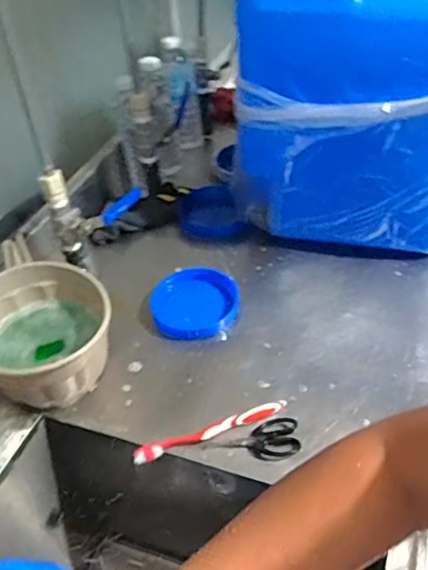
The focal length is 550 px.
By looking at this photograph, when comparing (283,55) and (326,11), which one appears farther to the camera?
(283,55)

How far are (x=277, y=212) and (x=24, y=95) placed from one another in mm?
552

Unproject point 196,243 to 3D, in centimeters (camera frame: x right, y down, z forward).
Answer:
(-2.7, -6.7, 89.8)

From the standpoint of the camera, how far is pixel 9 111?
3.319 ft

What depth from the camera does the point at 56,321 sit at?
2.329 feet

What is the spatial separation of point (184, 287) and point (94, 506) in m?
0.379

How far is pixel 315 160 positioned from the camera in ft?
2.429

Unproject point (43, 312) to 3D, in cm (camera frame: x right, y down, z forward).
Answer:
(-22.1, 3.6, 71.9)

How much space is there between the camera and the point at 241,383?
27.22 inches

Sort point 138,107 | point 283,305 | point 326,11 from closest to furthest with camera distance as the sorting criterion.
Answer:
point 326,11
point 283,305
point 138,107

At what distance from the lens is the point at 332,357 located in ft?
2.316

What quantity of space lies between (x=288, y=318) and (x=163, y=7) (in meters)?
0.724

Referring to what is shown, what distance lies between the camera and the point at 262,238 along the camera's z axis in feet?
2.864

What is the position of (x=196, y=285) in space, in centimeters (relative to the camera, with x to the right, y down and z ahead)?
(-2.5, 0.1, 80.2)

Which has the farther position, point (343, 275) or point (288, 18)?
point (343, 275)

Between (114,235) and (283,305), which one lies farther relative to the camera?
(114,235)

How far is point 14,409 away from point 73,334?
4.51 inches

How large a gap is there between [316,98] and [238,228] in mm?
246

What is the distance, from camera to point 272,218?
2.746 feet

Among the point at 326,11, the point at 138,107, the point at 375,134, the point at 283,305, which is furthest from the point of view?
the point at 138,107

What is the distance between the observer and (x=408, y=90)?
25.92 inches

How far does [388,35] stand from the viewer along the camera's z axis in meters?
0.634

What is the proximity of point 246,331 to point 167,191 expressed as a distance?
0.305 m
